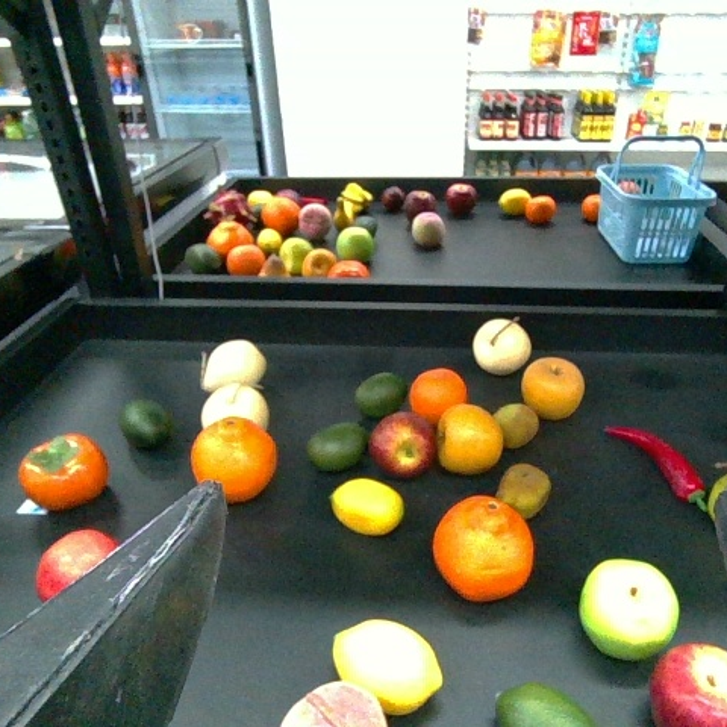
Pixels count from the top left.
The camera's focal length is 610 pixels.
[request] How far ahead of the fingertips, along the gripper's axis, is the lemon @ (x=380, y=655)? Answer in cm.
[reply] 23.3 cm
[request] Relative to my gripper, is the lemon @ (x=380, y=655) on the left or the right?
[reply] left
